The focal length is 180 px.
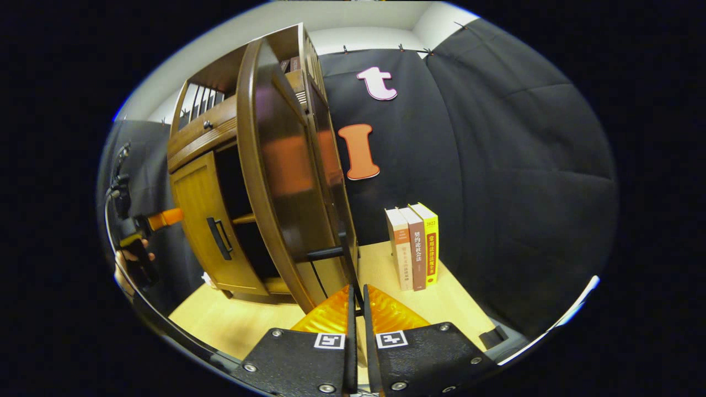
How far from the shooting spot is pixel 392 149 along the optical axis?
851 mm

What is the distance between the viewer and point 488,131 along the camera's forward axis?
60.5 cm

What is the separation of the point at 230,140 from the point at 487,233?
3.839ft

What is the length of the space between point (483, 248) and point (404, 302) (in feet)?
2.24

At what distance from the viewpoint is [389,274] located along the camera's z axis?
1.995 feet

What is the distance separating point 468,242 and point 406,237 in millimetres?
747

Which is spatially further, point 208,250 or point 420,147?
point 420,147

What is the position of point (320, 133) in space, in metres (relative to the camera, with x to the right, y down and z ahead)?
(-0.080, -0.188, 0.382)

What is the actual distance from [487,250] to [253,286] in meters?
1.12

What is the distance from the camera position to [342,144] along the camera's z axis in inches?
32.68

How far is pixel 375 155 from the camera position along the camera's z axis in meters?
0.86

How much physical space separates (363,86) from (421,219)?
851 mm

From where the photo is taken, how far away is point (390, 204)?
3.001ft

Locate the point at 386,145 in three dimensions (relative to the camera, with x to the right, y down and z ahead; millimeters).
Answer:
(167, -331, 847)

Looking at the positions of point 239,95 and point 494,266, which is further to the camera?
point 494,266

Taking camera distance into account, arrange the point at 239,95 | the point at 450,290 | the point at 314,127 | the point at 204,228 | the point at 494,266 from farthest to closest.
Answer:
the point at 494,266 > the point at 450,290 > the point at 204,228 > the point at 314,127 > the point at 239,95

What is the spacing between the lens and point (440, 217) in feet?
3.01

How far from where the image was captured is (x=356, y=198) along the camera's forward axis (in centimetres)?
90.3

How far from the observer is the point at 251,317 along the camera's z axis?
40.4 cm

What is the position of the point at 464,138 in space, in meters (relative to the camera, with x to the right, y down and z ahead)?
(0.605, -0.403, 0.767)

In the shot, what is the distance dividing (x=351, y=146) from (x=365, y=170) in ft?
0.52

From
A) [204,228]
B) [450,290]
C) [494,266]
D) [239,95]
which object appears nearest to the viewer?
[239,95]

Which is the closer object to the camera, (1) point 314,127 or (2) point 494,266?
(1) point 314,127
